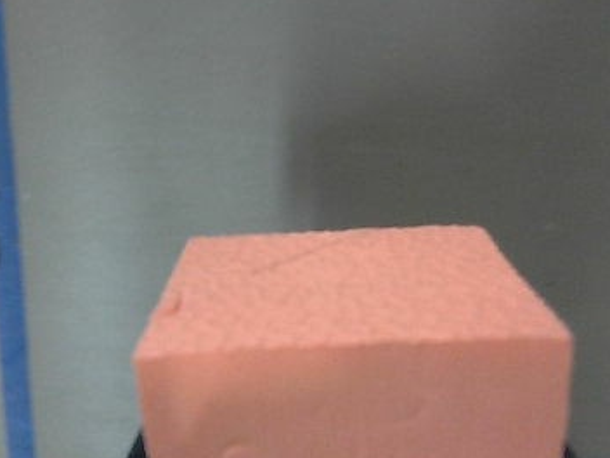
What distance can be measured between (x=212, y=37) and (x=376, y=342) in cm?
14.5

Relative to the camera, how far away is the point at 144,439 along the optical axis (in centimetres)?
12.6

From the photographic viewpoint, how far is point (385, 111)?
0.777 feet

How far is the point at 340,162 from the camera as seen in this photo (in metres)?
0.24

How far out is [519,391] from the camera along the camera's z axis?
116mm

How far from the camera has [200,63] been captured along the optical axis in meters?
0.24

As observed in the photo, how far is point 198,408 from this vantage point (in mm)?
115

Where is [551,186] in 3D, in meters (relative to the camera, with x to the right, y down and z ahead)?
(0.072, -0.012, 0.237)

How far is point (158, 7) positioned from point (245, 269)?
0.12 metres

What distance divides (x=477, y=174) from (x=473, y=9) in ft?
0.15

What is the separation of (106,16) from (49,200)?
0.06 meters

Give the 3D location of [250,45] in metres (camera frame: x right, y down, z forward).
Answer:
(-0.016, -0.053, 0.236)

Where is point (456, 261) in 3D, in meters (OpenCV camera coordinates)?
(0.027, 0.006, 0.147)

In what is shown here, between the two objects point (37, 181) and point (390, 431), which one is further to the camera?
point (37, 181)

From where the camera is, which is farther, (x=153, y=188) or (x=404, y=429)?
(x=153, y=188)

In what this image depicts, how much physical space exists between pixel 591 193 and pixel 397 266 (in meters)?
0.12

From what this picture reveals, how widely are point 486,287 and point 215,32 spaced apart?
134mm

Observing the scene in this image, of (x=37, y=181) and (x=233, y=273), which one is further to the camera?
(x=37, y=181)

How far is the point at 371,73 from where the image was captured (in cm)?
23.5

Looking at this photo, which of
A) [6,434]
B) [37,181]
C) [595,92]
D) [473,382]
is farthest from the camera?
[6,434]

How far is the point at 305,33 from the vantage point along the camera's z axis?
0.767 feet

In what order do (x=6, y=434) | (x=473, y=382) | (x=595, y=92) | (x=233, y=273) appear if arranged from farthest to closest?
(x=6, y=434) > (x=595, y=92) > (x=233, y=273) > (x=473, y=382)

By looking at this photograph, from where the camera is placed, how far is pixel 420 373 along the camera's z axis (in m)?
0.12
